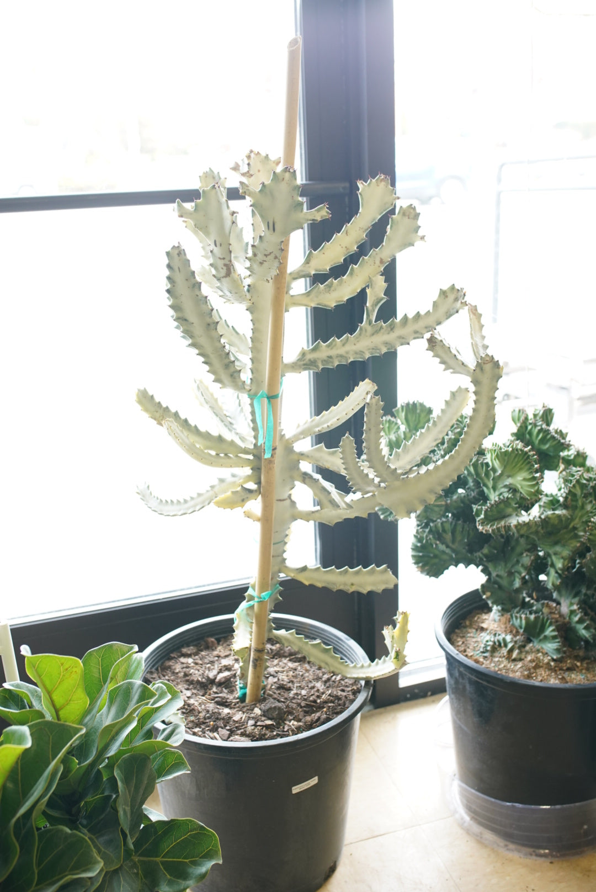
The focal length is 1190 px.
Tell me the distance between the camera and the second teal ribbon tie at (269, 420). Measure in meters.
1.54

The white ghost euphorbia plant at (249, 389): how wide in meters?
0.46

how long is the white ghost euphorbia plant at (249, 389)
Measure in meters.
0.68

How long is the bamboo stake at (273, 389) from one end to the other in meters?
0.88

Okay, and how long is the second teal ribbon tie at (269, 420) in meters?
0.09

